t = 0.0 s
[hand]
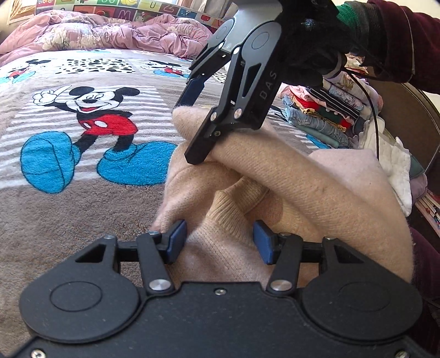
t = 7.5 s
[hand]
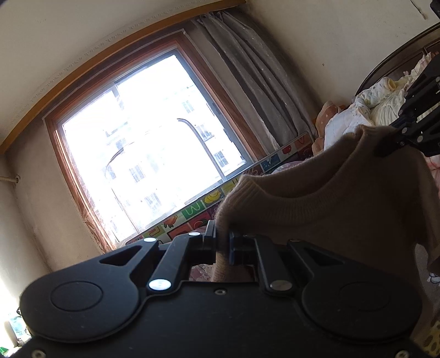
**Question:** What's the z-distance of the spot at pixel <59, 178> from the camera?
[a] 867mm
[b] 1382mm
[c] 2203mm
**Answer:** b

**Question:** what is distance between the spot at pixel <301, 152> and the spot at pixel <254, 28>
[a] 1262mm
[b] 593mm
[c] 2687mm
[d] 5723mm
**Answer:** a

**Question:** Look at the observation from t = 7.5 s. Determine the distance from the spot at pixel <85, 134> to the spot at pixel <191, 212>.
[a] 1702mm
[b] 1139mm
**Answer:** b

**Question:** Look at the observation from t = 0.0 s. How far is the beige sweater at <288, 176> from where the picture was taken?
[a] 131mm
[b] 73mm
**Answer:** a

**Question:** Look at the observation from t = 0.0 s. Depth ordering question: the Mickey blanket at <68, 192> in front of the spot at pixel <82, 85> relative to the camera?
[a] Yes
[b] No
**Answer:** a

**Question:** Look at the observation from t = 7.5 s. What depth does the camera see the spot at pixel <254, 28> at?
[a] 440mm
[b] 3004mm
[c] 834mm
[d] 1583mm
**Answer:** d

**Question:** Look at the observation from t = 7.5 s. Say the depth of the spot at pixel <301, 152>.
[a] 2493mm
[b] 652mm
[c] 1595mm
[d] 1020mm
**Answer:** c

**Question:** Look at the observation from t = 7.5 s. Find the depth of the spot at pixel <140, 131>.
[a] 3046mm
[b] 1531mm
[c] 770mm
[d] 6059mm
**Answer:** b

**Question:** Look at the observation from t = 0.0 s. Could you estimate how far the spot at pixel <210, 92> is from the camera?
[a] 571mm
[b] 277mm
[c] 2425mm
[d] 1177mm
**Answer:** a

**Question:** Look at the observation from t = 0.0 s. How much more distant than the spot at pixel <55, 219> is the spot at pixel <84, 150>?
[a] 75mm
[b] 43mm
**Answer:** a

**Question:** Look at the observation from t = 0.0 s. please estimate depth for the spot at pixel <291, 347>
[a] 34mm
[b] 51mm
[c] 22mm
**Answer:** a

